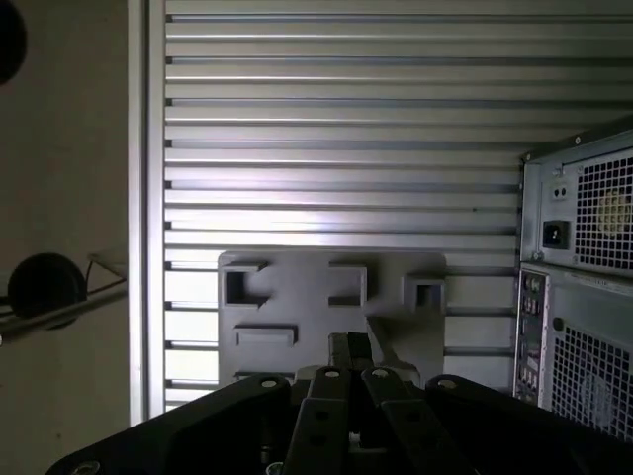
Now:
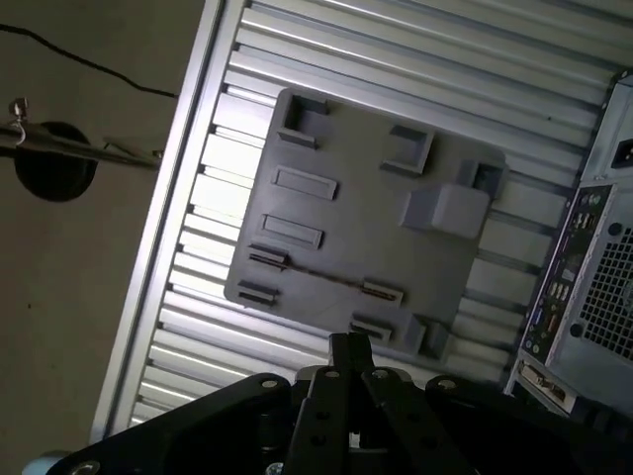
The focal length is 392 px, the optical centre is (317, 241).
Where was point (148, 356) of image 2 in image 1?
out of view
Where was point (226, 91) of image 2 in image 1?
[169, 268]
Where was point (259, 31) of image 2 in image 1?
[183, 206]
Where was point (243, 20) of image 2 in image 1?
[167, 200]
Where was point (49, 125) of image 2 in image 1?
[34, 259]
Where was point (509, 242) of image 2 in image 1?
[473, 333]
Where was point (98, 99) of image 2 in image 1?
[72, 222]
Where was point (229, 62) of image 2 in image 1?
[165, 241]
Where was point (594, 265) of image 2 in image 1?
[550, 360]
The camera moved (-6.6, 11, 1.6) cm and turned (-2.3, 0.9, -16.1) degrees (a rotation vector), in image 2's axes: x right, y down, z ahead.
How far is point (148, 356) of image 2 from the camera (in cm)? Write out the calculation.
Match in image 1: out of view, so can't triangulate
Estimated depth ≈ 39.1 cm
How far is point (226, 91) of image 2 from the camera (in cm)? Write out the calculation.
Match in image 1: (169, 268)
Lens distortion: small
With the camera's turn undone = (169, 268) rotated by (2.3, -0.9, 16.1) degrees = (162, 209)
Shift in y = 209 − 91 = 118 px
Pixels from centre = 209 − 241 = -32 px
Depth = (focal length × move down − pixels from centre × move ahead) ÷ shift = (392 × 11 − (-32) × 1.6) ÷ 118 = (4312 − (-51.2)) ÷ 118 = 4363.2 ÷ 118 = 37.0 cm
